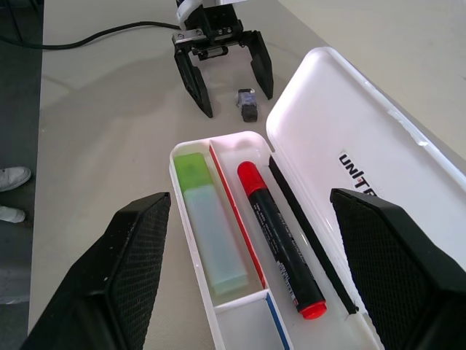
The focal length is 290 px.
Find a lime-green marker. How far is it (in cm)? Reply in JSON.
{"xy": [222, 262], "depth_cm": 18.9}
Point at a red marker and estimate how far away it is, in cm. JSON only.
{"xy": [308, 298], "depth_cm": 17.4}
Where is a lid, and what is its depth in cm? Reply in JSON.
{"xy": [337, 134], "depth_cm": 19.8}
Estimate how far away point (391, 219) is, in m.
0.072
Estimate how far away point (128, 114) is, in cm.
29.4
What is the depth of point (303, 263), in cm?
18.8
